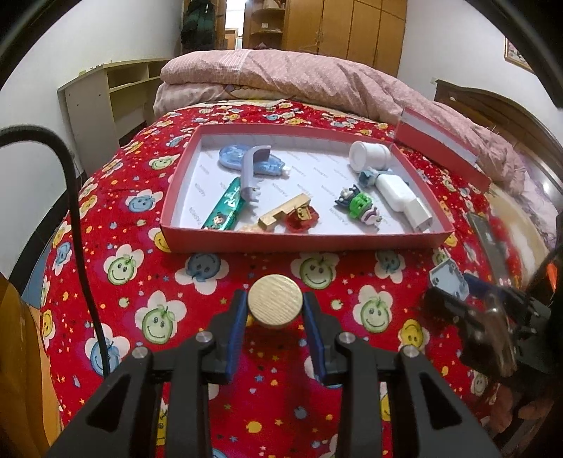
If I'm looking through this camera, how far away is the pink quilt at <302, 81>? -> 0.583 m.
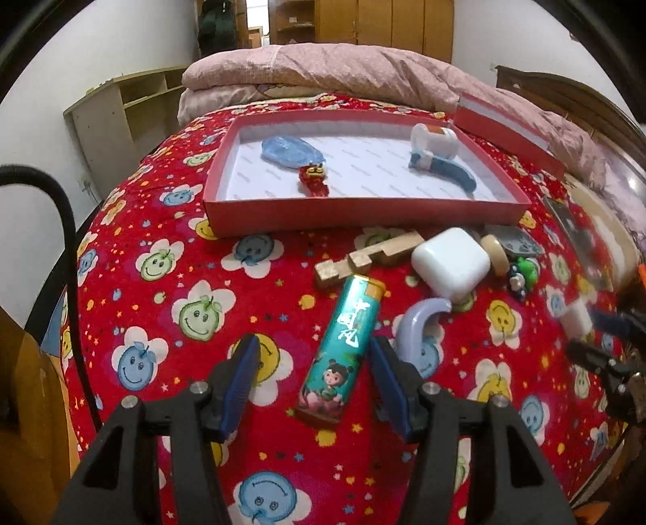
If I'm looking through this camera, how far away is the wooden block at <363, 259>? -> 0.143 m.
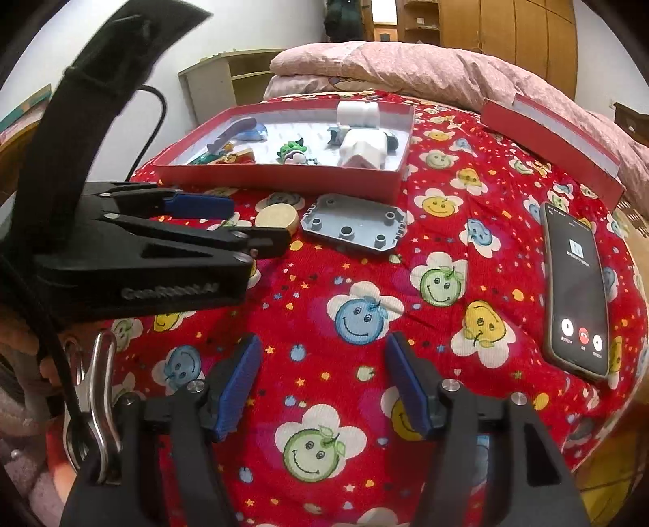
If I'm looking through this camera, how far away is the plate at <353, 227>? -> 0.166 m.
